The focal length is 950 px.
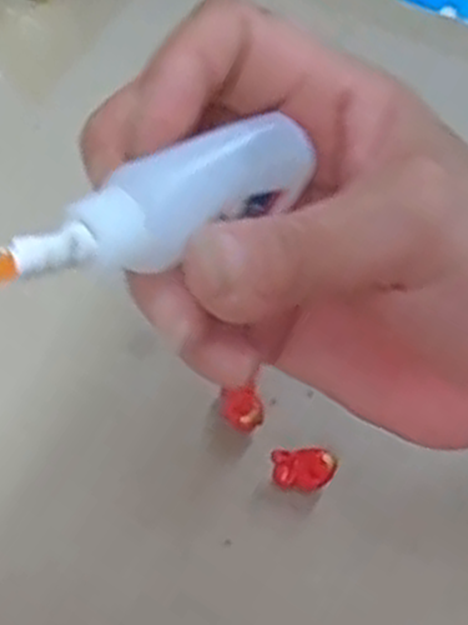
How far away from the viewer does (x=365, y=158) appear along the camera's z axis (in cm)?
23.7

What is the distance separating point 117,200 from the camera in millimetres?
209

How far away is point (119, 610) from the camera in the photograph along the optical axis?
0.290 meters

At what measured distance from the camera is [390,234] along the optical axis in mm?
213

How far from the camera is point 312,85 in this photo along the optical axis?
241 mm

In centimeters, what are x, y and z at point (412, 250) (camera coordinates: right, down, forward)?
(3.9, -1.2, 21.6)

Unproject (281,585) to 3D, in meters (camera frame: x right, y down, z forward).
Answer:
(0.016, 0.088, 0.299)

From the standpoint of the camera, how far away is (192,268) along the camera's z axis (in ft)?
0.716

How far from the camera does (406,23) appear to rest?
1.470 ft

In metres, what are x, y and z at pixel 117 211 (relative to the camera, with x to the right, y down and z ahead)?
(-0.025, -0.021, 0.208)

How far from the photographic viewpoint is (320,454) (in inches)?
12.36

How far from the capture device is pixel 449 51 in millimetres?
443

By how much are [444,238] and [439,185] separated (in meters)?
0.012
